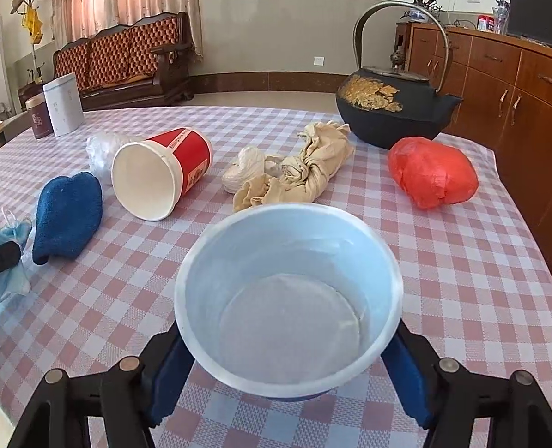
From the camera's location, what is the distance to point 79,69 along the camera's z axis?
1982mm

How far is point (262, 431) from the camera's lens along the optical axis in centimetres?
10.1

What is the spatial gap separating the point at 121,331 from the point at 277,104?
212.9 centimetres

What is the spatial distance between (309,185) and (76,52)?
10.238 feet

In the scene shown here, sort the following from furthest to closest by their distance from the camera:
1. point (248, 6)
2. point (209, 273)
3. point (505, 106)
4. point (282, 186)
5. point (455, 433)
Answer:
1. point (248, 6)
2. point (505, 106)
3. point (282, 186)
4. point (209, 273)
5. point (455, 433)

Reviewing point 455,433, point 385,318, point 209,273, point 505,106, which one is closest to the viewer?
point 455,433

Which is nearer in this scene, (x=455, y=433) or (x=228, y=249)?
(x=455, y=433)

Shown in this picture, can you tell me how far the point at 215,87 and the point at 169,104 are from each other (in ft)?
2.194

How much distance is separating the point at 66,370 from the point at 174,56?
237.8 cm

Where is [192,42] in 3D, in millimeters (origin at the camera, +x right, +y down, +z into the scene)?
(-738, -1585, 2028)

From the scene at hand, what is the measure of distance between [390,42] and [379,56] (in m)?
0.178

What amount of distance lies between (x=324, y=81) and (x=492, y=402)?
2617 millimetres

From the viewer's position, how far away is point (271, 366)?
106mm

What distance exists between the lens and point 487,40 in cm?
79.4

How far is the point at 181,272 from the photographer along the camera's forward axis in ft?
0.324

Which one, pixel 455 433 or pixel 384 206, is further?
pixel 384 206

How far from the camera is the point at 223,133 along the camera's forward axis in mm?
371

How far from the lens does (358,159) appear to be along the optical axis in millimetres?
299

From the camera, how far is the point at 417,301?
0.153m

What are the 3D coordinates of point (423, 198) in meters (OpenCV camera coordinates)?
(0.119, -0.021, 0.207)

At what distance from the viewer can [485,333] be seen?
0.128 m

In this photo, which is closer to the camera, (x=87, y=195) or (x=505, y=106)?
(x=87, y=195)

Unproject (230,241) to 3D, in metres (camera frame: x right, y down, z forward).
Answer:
(-0.019, 0.007, 0.120)
